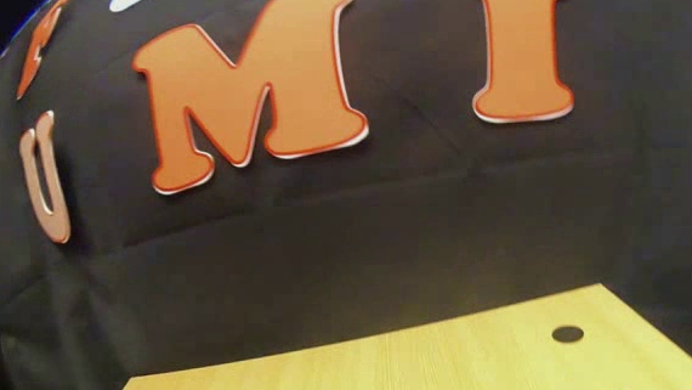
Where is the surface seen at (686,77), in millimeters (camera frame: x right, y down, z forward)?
(480, -257, 409)

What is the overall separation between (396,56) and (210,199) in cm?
33.7

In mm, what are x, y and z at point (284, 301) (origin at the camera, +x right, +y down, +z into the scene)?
(-111, 193, 629)

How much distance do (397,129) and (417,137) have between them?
0.029 meters

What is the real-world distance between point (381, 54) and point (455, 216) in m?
0.285

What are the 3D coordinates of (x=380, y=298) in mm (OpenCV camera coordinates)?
(53, 190, 614)

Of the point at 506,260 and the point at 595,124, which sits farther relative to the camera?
the point at 506,260

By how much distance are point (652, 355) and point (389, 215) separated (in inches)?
18.21

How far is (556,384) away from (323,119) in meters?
0.511

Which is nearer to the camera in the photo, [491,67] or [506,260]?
[491,67]

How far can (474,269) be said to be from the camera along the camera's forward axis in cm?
58.0

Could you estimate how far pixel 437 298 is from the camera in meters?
0.606

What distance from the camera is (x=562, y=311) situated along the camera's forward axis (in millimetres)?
577

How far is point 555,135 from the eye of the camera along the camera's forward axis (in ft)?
1.600

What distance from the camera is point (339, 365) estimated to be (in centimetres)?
61.6

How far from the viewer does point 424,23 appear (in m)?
0.455

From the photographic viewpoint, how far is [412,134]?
1.677 feet

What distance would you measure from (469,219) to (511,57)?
27.3 cm

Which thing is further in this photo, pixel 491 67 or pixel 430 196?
pixel 430 196

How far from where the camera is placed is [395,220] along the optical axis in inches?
21.97

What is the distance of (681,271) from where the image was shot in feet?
1.687
